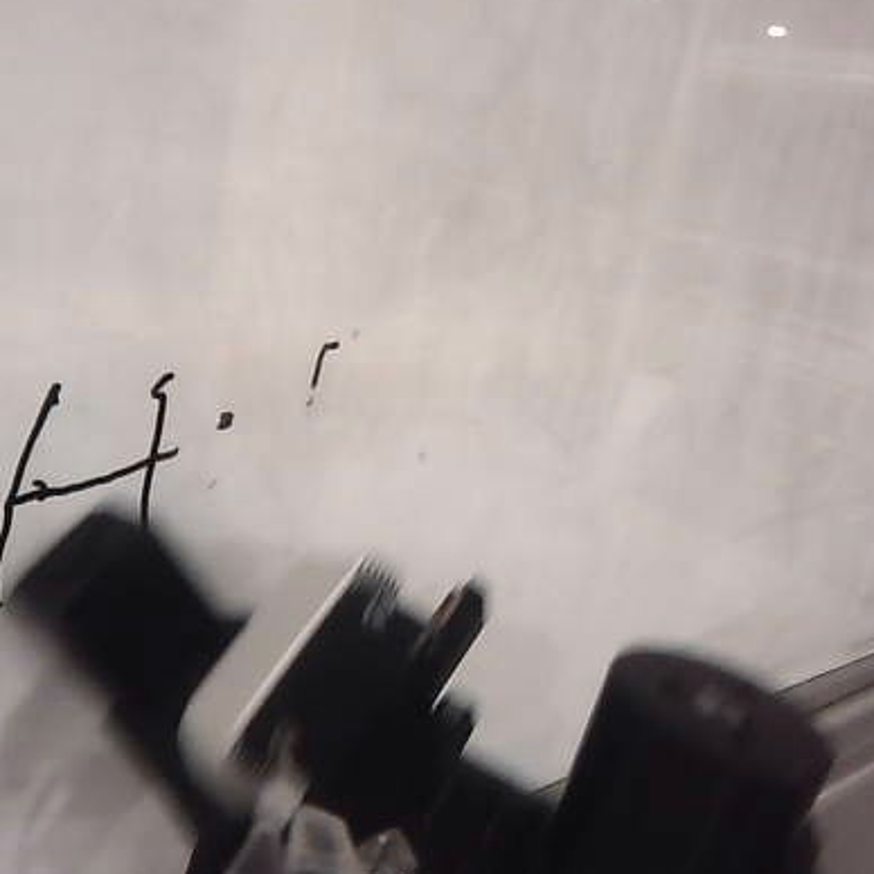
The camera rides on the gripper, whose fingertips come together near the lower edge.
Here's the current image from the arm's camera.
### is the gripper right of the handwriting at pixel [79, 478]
Yes.

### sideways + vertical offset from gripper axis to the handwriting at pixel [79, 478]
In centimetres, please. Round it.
Left: 10cm, down: 10cm.

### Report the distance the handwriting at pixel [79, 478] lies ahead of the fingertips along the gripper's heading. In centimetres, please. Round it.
About 24cm.

